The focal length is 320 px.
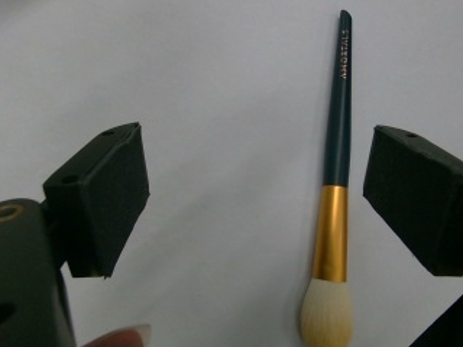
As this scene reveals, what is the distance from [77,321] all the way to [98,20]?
0.161m

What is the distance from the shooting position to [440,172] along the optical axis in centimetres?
7.7

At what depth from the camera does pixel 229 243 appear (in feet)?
0.527

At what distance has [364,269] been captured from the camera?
161 mm

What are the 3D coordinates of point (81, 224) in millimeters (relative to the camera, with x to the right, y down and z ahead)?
(-35, 12, 75)

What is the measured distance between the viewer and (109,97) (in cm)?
17.2

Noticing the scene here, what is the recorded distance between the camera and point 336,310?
0.489ft

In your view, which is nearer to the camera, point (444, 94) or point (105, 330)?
point (105, 330)

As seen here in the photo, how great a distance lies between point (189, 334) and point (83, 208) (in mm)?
107

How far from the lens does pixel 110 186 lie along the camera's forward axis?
84mm

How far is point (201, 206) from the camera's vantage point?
0.164 m

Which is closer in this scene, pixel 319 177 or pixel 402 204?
pixel 402 204

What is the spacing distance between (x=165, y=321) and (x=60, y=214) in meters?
0.101

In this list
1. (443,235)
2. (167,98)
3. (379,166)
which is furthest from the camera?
(167,98)

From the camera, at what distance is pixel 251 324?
0.154 meters

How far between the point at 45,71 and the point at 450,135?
230 millimetres

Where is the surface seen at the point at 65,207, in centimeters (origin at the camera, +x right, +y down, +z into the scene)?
(-3.8, 0.8, 7.3)
